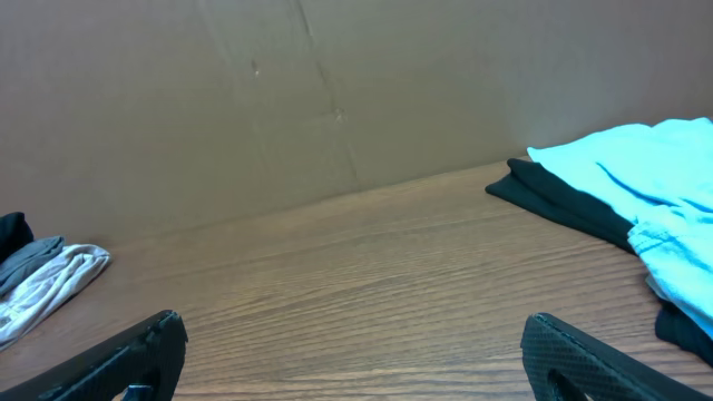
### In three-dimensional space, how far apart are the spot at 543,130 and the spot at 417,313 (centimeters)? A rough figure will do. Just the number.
40

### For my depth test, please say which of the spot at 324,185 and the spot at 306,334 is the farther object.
spot at 324,185

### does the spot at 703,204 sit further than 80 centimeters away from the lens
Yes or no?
no

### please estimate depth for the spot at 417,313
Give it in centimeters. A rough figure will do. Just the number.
35

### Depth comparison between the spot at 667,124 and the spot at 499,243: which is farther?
spot at 667,124

